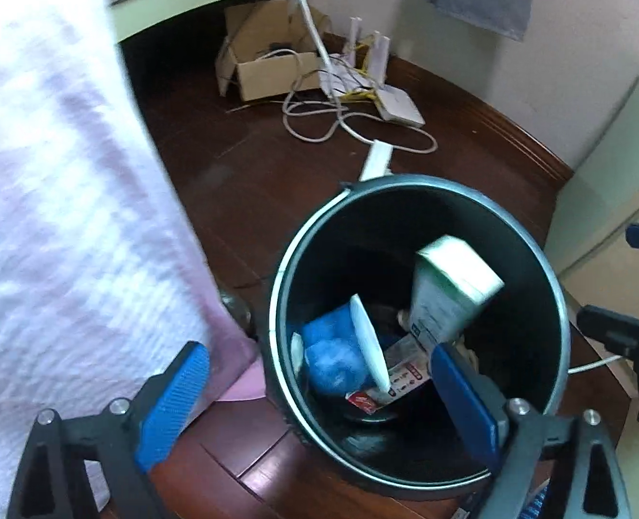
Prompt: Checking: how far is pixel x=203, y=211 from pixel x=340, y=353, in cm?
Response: Approximately 38.3 cm

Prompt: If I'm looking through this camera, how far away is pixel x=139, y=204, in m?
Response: Approximately 0.096 m

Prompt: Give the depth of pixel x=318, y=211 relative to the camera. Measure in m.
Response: Approximately 0.210 m

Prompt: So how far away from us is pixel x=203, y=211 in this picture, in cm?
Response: Approximately 50.4 cm

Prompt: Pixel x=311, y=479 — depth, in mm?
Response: Approximately 318 mm

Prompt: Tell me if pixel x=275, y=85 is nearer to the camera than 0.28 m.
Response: No

